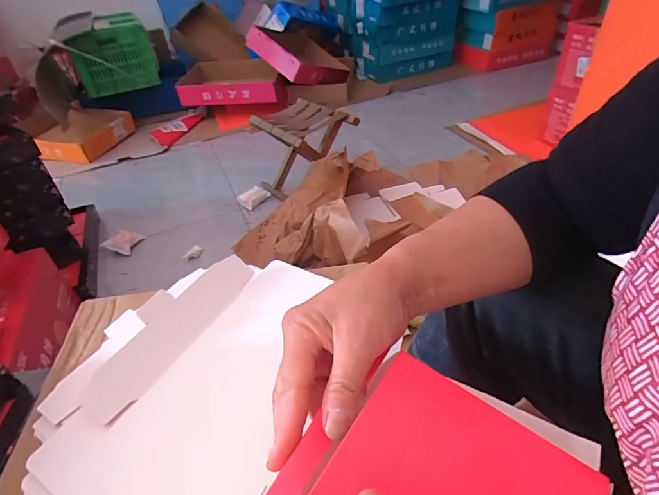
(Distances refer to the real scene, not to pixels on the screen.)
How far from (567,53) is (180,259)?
1.378 m

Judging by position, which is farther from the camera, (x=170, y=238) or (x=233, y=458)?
(x=170, y=238)

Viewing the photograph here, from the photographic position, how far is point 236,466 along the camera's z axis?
27.0cm

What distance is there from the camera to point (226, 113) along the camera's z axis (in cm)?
195.0

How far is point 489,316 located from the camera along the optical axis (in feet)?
1.260

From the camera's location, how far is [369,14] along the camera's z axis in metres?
1.988

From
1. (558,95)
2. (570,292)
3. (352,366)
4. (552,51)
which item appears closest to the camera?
(352,366)

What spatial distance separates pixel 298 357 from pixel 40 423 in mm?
230

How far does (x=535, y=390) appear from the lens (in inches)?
14.98

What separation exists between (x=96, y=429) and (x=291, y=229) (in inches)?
28.06

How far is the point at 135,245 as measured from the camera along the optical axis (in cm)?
120.4

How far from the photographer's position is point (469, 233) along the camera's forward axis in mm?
298

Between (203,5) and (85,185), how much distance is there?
1.207 m

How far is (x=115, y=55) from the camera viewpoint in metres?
1.732

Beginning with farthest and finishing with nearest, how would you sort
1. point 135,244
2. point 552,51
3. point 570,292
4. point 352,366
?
point 552,51
point 135,244
point 570,292
point 352,366

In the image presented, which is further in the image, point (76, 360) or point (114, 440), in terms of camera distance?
point (76, 360)

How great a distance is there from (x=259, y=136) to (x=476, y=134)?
93.4 centimetres

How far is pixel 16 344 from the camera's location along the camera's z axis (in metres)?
0.682

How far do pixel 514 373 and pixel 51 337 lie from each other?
0.847m

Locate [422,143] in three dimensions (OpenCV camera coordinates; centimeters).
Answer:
(38.1, -42.3, 160.6)

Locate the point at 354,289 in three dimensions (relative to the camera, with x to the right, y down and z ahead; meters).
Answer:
(0.016, 0.026, 0.247)

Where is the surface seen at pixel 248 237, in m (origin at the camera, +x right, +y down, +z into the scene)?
(-0.227, -0.028, 1.100)

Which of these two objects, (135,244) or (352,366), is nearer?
(352,366)
